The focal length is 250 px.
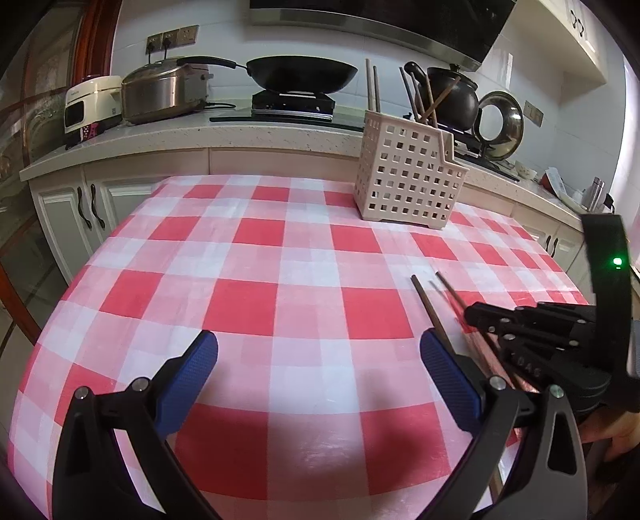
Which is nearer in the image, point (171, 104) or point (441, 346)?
point (441, 346)

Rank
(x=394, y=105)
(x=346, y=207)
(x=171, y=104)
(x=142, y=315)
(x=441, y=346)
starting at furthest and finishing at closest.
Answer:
(x=394, y=105) → (x=171, y=104) → (x=346, y=207) → (x=142, y=315) → (x=441, y=346)

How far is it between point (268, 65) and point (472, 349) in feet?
2.156

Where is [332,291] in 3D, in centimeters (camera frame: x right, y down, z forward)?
(1.2, 2.5, 21.9)

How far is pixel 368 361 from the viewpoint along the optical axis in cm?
16.6

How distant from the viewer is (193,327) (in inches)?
6.53

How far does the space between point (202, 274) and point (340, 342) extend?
13.8cm

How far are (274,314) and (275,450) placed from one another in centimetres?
10.4

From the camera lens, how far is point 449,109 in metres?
0.533

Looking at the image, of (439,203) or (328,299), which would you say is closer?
(328,299)

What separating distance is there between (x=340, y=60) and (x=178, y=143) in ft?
2.426

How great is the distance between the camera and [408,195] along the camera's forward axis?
1.026ft

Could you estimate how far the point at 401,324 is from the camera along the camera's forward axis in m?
0.196

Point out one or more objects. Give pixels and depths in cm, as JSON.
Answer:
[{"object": "lid", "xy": [500, 120], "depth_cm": 63.0}, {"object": "steel pot", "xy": [164, 94], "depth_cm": 46.6}, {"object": "wok", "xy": [302, 74], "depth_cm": 45.8}, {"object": "black kettle", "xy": [452, 98], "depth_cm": 51.0}, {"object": "counter", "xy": [240, 134], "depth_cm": 36.7}, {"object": "held chopstick", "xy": [450, 289], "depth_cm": 23.7}]

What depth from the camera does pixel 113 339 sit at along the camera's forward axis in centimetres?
13.8

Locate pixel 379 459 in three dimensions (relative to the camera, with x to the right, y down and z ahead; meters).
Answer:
(0.035, 0.116, 0.109)

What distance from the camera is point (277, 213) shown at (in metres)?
0.322

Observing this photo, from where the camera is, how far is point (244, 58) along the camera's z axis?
0.675 m
